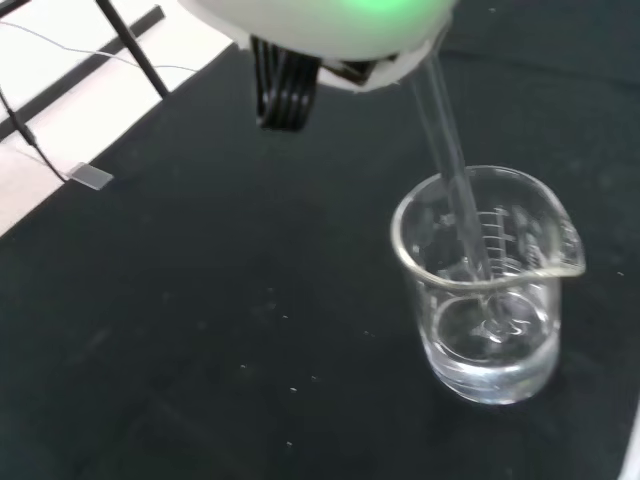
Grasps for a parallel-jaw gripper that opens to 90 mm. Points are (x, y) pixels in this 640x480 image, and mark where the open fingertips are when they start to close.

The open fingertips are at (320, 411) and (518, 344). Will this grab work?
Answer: No

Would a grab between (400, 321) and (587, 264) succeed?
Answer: Yes

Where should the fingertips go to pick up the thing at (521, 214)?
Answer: [[381, 275], [596, 254]]

